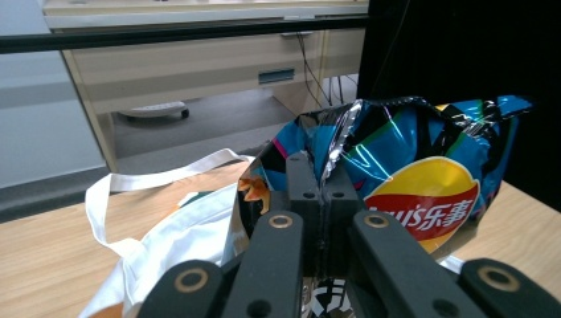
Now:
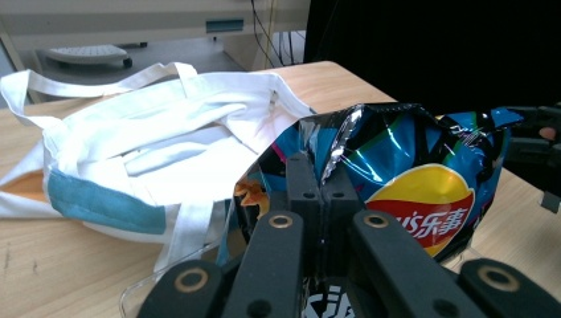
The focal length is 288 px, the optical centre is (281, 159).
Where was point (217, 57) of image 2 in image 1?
[267, 103]
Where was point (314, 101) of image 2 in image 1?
hidden
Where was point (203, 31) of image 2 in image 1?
[255, 82]
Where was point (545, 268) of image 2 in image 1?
out of view
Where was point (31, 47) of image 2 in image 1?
[107, 110]
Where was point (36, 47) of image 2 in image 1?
[111, 109]
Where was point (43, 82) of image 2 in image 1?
[121, 180]
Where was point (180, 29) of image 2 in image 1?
[235, 83]
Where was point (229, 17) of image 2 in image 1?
[281, 68]
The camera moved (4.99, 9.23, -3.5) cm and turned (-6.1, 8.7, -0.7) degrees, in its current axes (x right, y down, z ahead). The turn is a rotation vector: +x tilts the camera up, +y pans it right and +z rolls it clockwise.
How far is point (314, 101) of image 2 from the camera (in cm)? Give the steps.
In image 1: hidden, so can't triangulate
Depth ≈ 56.9 cm
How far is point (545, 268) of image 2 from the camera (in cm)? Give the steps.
In image 1: out of view, so can't triangulate
Depth ≈ 34.3 cm
